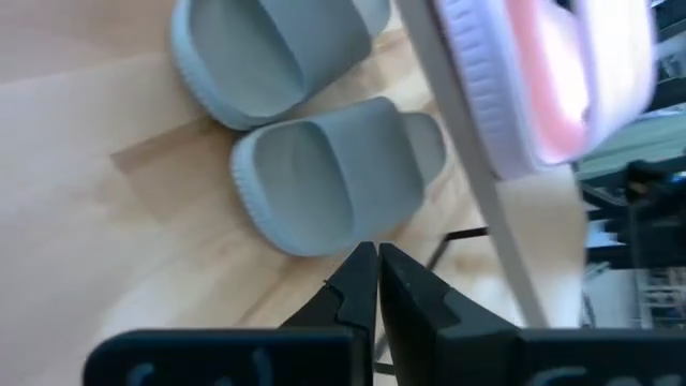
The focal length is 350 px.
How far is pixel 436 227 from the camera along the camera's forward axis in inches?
15.72

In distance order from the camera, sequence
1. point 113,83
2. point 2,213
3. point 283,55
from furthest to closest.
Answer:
point 283,55, point 113,83, point 2,213

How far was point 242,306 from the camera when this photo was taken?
212mm

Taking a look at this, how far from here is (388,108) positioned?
0.273 m

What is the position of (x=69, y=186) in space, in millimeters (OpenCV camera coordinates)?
(-129, -5, 160)

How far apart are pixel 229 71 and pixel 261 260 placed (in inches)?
4.74

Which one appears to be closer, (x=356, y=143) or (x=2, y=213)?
(x=2, y=213)

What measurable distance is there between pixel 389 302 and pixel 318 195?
153mm

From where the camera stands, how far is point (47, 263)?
0.150 metres

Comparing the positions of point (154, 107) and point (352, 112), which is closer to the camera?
point (154, 107)

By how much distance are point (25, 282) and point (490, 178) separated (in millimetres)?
205

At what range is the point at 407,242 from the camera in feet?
1.156

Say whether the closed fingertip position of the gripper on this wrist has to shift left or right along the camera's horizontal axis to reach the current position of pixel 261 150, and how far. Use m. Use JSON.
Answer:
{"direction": "left", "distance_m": 0.061}

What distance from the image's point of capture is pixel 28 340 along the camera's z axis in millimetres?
142

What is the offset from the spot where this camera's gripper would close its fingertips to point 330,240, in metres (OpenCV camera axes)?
(-0.020, 0.010, 0.121)

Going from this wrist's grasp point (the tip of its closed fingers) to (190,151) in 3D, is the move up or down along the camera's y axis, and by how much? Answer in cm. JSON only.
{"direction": "up", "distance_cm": 4.6}

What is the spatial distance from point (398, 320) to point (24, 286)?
0.525ft

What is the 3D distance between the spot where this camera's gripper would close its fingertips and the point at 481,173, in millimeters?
78

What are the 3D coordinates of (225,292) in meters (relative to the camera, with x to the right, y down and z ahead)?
(-0.072, 0.057, 0.206)

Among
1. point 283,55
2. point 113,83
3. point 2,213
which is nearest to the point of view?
point 2,213

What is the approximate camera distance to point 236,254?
21.5cm

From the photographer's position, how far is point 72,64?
17.0cm

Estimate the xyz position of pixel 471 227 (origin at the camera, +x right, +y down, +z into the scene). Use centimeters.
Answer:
(16.8, 4.2, 46.6)

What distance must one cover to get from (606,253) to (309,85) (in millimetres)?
621

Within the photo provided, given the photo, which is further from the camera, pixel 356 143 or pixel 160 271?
pixel 356 143

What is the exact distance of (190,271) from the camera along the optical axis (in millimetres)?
193

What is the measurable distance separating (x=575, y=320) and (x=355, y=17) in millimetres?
248
